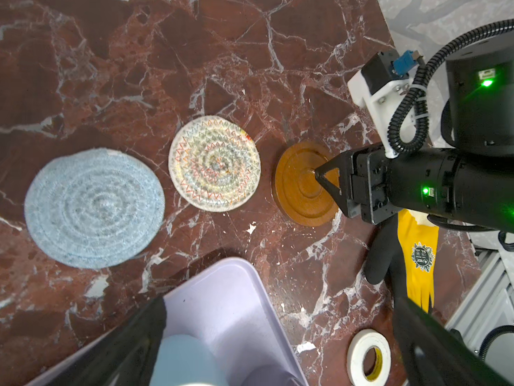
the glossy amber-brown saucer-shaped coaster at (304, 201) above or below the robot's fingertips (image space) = above
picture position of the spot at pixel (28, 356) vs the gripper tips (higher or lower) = lower
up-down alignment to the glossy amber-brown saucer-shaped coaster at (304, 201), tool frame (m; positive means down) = 0.083
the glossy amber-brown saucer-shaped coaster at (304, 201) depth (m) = 0.319
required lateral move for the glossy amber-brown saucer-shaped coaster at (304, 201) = right
